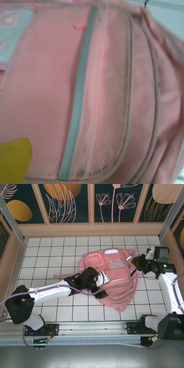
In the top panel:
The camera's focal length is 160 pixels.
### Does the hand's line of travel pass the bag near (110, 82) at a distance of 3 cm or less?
Yes.

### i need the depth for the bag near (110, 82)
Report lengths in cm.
15.4

